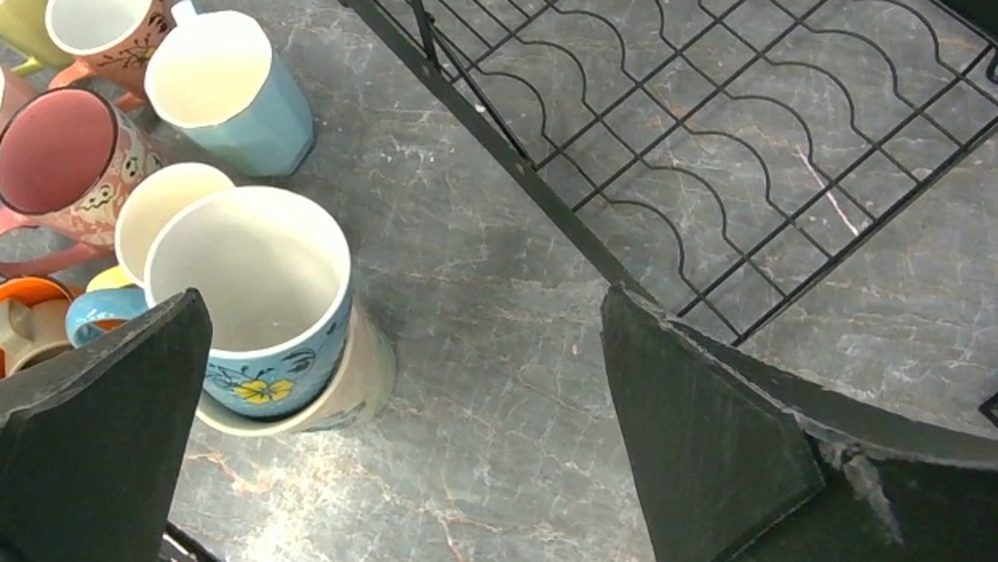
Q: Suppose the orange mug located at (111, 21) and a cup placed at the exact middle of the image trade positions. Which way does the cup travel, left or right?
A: left
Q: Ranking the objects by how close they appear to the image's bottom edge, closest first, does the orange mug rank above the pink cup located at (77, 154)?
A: no
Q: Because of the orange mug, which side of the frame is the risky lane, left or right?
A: left
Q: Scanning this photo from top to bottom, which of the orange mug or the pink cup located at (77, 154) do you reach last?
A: the pink cup
